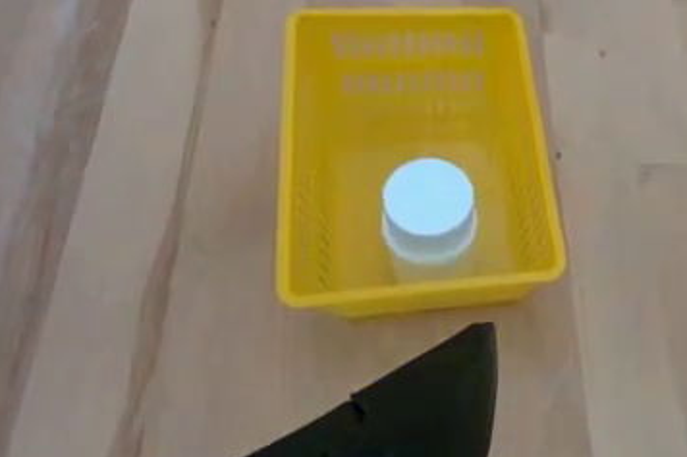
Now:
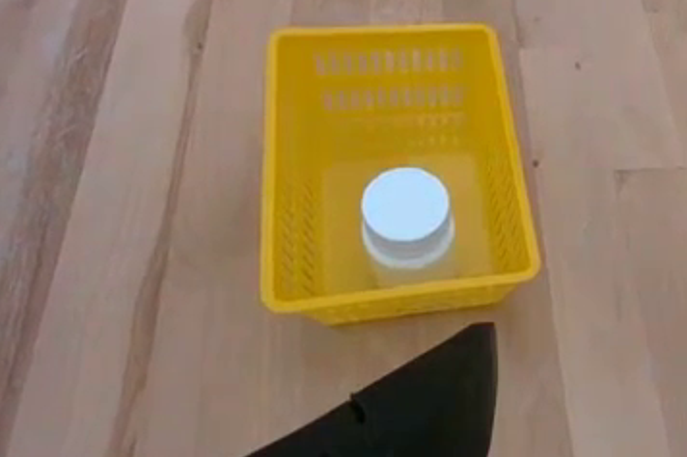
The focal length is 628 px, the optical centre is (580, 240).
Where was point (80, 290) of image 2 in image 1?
[88, 274]
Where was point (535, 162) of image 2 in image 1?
[558, 154]
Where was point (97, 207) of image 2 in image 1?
[106, 188]
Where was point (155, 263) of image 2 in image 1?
[165, 248]
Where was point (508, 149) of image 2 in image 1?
[534, 141]
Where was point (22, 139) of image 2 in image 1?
[29, 116]
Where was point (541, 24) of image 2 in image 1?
[565, 9]
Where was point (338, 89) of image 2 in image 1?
[357, 73]
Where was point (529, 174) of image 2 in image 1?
[551, 166]
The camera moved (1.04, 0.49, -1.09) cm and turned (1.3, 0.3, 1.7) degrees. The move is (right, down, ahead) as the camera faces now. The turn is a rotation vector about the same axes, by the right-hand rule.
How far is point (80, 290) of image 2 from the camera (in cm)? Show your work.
In image 1: (88, 274)
Lens distortion: too large to triangulate
Depth by eye ≈ 29.0 cm
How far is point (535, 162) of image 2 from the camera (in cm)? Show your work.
In image 1: (558, 154)
Lens distortion: small
Corrected for the turn = (558, 154) rotated by (-1.3, -0.3, -1.7) degrees = (552, 169)
Disparity in x = 552 - 535 = 17 px
Pixels from centre = 552 - 580 = -28 px
Depth = (focal length · move right - pixels from centre · move ahead) / disparity = (628 · 1.04 - (-28) · (-1.09)) / 17 = (653.12 - 30.52) / 17 = 622.6 / 17 = 36.6 cm
